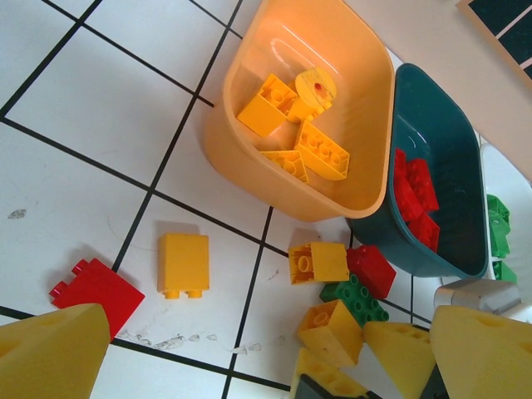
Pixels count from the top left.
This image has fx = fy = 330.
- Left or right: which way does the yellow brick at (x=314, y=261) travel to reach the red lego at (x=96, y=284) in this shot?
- Left.
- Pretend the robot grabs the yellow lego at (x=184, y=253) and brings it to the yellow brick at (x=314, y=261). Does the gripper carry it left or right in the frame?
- Right.
